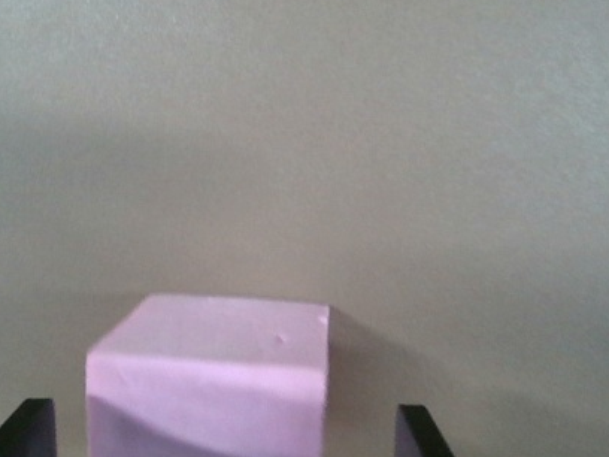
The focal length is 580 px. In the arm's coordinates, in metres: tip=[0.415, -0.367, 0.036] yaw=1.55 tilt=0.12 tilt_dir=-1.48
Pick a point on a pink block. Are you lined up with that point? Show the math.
Pink block: at (206, 386)
Spot straight below the gripper: (226, 432)
Error right in the image ~ -0.001 m
Error up in the image ~ 0.021 m
Image right, in the arm's axes = (cos(yaw), sin(yaw)) = (cos(1.55), sin(1.55)) = (0.021, 1.000)
Image up, in the arm's axes = (-sin(yaw), cos(yaw)) = (-1.000, 0.021)
Move = error right * image right + error up * image up = -0.001 * (0.021, 1.000) + 0.021 * (-1.000, 0.021) = (-0.021, -0.001) m
Goal = tip + move = (0.415, -0.367) + (-0.021, -0.001) = (0.394, -0.368) m
Distance to move = sqrt((-0.021)**2 + (-0.001)**2) = 0.021 m
Lined up (within 0.02 m)? 0.021 >= 0.02, so no
